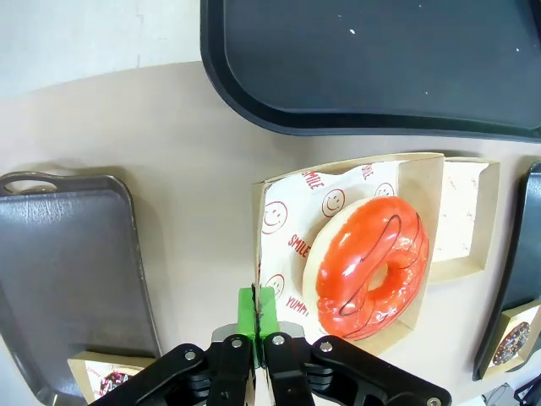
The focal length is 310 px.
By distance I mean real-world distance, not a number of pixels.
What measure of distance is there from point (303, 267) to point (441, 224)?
0.839 ft

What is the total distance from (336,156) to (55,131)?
31.2cm

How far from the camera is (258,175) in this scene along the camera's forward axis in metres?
0.31

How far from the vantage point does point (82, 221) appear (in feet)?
0.99

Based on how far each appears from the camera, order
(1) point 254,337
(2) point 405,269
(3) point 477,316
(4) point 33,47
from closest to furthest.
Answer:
(1) point 254,337 < (2) point 405,269 < (4) point 33,47 < (3) point 477,316

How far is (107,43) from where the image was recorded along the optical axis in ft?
0.86

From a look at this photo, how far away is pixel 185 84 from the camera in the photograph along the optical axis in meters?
0.28

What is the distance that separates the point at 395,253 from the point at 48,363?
498 mm

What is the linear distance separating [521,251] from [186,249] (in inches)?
19.49

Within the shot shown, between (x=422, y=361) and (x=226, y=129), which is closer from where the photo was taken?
(x=226, y=129)

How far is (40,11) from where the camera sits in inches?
9.43

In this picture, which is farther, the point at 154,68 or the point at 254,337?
the point at 154,68

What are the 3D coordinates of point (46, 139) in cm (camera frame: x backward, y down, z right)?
(-28.0, -7.9, -24.7)

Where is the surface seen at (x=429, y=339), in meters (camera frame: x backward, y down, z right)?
(-0.387, 0.196, 0.248)

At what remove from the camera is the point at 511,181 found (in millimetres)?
333

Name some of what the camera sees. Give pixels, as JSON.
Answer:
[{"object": "held carton", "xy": [355, 166]}]

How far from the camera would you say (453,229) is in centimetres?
33.7

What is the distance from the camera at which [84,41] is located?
259mm
